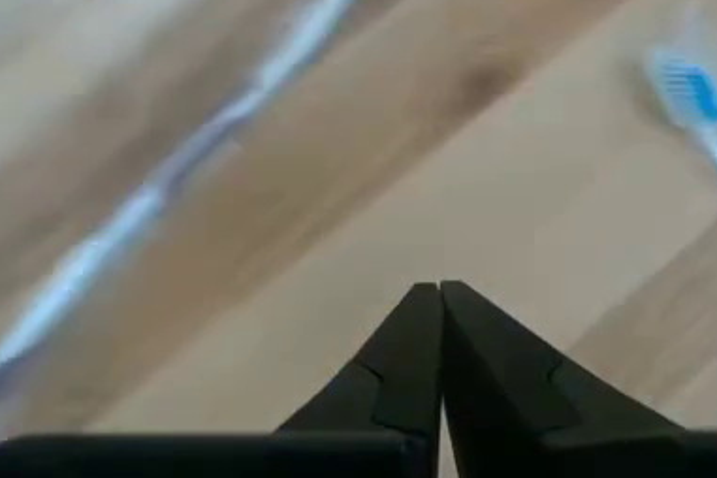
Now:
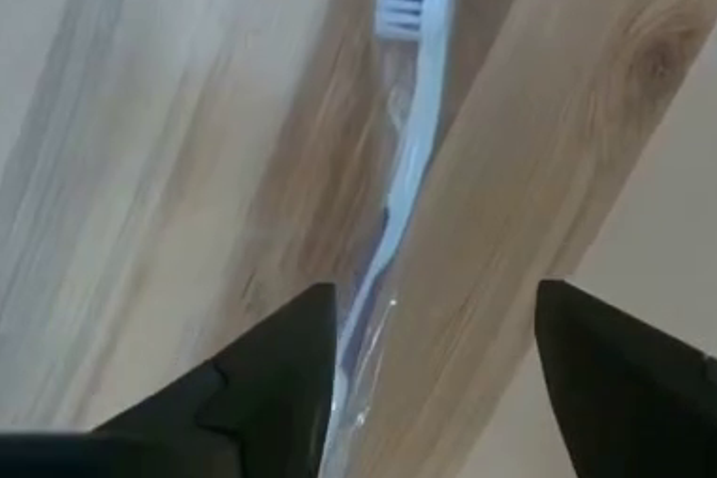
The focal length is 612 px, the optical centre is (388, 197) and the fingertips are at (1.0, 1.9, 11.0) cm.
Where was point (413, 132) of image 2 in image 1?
[308, 30]
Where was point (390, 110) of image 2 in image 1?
[289, 11]
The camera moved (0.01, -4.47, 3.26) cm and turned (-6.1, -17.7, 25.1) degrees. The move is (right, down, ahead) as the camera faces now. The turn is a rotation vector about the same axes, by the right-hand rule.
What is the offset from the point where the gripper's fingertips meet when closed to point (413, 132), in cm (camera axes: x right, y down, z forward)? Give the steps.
In image 1: (308, 30)
Lens distortion: small
Without the rotation = (308, 30) rotated by (6.1, 17.7, -25.1) degrees = (413, -28)
Disparity in y = -28 − 132 = -160 px
Pixels from centre = -28 − 197 = -225 px
Depth = (focal length × move down − pixels from centre × move ahead) / disparity = (612 × (-4.47) − (-225) × 3.26) / (-160) = (-2735.64 − (-733.5)) / (-160) = -2002.14 / (-160) = 12.5 cm
Right of the camera = (x − centre x) × depth / focal length = (413 − 388) × 12.5 / 612 = 0.5 cm
Down from the camera = (y − centre y) × depth / focal length = (132 − 197) × 12.5 / 612 = -1.3 cm
From the fingertips = (right, down, depth) − fingertips = (0.5, -1.3, 12.5) − (1.0, 1.9, 11.0) = (-0.5, -3.2, 1.5) cm
Would closing now pinch that exact spot? no
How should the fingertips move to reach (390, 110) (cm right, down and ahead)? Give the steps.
In image 1: (289, 11)
Lens distortion: small
Without the rotation = (289, 11) rotated by (6.1, 17.7, -25.1) degrees = (388, -36)
Disparity in y = -36 − 110 = -146 px
Pixels from centre = -36 − 197 = -233 px
Depth = (focal length × move down − pixels from centre × move ahead) / disparity = (612 × (-4.47) − (-233) × 3.26) / (-146) = (-2735.64 − (-759.58)) / (-146) = -1976.06 / (-146) = 13.5 cm
Right of the camera = (x − centre x) × depth / focal length = (390 − 388) × 13.5 / 612 = 0.0 cm
Down from the camera = (y − centre y) × depth / focal length = (110 − 197) × 13.5 / 612 = -1.9 cm
From the fingertips = (right, down, depth) − fingertips = (0.0, -1.9, 13.5) − (1.0, 1.9, 11.0) = (-1.0, -3.8, 2.5) cm
Would closing now pinch that exact spot? no
